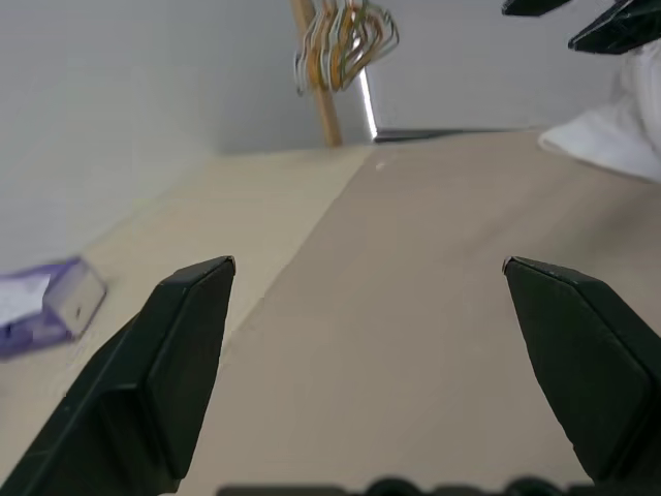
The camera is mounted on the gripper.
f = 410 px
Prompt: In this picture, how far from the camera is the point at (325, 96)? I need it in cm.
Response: roughly 81.9 centimetres

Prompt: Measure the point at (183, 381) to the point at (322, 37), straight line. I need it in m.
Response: roughly 0.879 metres

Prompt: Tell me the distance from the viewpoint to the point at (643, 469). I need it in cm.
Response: roughly 6.2 centimetres

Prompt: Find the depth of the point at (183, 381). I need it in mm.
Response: roughly 69 millimetres

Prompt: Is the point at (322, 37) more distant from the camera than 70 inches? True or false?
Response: false

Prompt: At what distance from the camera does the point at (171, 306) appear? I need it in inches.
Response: roughly 2.8 inches

